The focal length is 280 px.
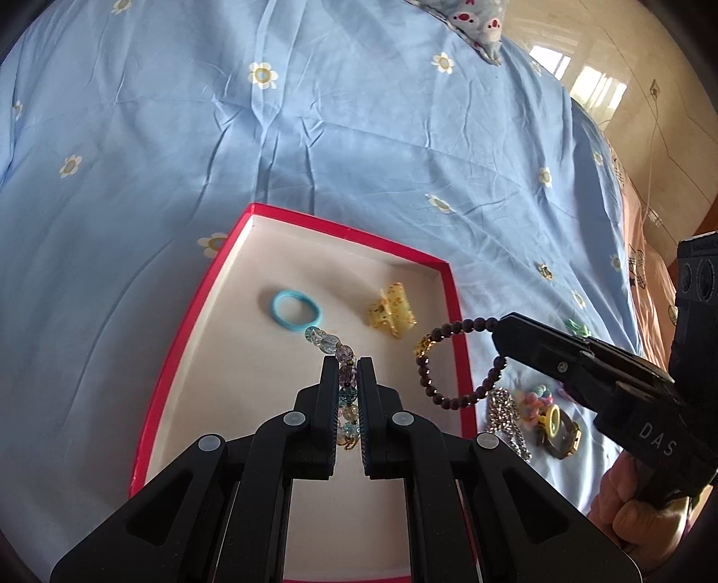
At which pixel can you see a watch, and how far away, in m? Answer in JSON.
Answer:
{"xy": [559, 428], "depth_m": 0.212}

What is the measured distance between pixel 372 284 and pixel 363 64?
14.32 inches

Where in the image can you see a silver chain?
(507, 417)

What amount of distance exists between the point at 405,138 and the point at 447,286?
10.96 inches

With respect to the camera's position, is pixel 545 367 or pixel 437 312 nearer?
pixel 545 367

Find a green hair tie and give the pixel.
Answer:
[579,329]

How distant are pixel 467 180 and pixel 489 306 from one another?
0.256 metres

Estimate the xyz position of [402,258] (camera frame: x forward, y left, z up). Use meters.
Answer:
(0.281, -0.058, 0.037)

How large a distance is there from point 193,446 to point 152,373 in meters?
0.120

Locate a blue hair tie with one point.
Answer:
[294, 310]

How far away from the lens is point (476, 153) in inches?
16.69

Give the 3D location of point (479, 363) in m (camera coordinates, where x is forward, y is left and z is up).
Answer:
(0.243, -0.131, -0.066)

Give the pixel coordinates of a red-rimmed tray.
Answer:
(458,314)

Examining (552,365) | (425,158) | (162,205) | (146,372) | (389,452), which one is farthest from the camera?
(425,158)

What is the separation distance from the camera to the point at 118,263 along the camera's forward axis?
0.625 ft

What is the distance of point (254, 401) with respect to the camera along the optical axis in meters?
0.166

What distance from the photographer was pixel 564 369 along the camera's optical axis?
0.295 feet

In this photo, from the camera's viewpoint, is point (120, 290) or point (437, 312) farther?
point (437, 312)

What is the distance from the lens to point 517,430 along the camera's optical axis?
206mm

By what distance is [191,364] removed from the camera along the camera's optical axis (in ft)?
0.541

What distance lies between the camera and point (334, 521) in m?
0.130

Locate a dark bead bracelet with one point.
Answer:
[448,363]

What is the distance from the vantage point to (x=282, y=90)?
30.6 centimetres
